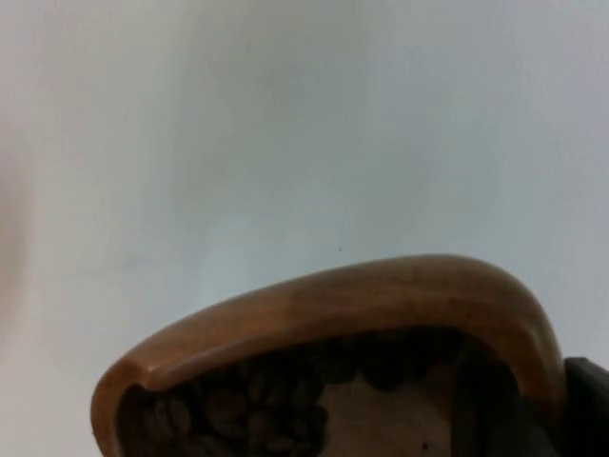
Camera distance of the wooden cup @ [381, 305]?
A: 36.8 cm B: 19.5 cm C: 10.3 cm
Answer: C: 10.3 cm
Camera distance of point [571, 138]?
A: 48.1 cm B: 32.3 cm
Answer: B: 32.3 cm
Camera distance of the coffee beans @ [229, 410]?
A: 18.5 cm B: 12.0 cm
Answer: B: 12.0 cm
Camera distance of point [73, 424]?
A: 31.3 cm B: 58.8 cm
Answer: A: 31.3 cm
Camera distance of point [334, 201]?
A: 8.6 cm B: 16.4 cm C: 31.6 cm D: 4.5 cm
Answer: C: 31.6 cm
Camera distance of point [317, 244]?
A: 69.3 cm B: 14.4 cm C: 31.6 cm D: 6.6 cm
Answer: C: 31.6 cm
How far away does point [413, 327] sit from the point where this was shot?
A: 15.1 cm B: 10.7 cm C: 21.2 cm D: 7.6 cm
Answer: B: 10.7 cm
The coffee beans @ [229, 410] and the wooden cup @ [381, 305]: distance?
A: 11.2 cm B: 6.8 cm C: 4.1 cm
Answer: C: 4.1 cm
